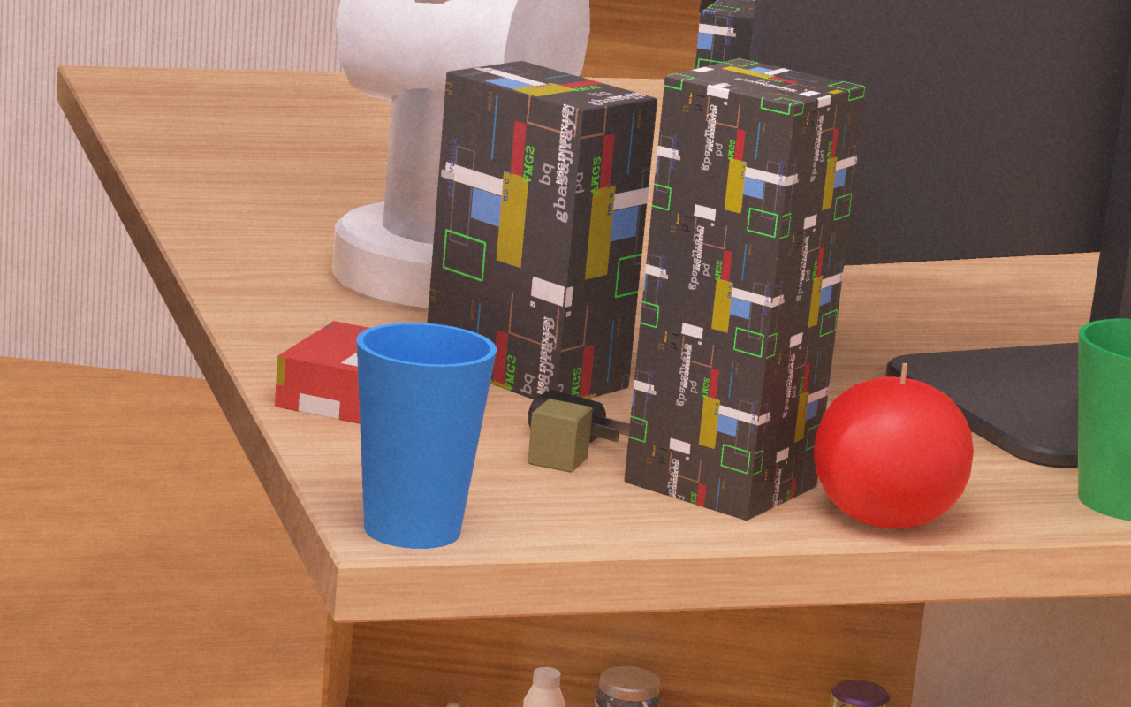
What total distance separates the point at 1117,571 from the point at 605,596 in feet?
0.89

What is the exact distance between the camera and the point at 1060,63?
1553mm

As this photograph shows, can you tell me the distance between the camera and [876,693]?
3.20 meters

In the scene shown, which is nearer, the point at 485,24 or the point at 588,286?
the point at 588,286

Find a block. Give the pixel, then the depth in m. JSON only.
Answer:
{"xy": [559, 435], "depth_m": 1.460}

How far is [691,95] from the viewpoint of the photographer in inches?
54.63

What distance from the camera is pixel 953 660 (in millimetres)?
2947

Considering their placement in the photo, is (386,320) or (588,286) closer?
(588,286)

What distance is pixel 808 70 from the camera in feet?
4.86

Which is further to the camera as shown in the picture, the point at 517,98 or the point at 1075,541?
the point at 517,98

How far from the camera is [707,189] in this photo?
1.39m

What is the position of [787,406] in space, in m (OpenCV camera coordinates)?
(0.110, 0.027, 1.426)

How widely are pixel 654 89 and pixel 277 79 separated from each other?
31.2 cm

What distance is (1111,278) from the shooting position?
5.237 ft

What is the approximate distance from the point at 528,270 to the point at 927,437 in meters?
0.27

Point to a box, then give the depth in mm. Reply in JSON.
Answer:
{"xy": [542, 224], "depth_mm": 1542}

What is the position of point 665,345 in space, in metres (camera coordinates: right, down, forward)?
(0.050, -0.004, 1.426)

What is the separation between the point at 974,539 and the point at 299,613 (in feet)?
7.38

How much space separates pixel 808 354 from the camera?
143.1 cm
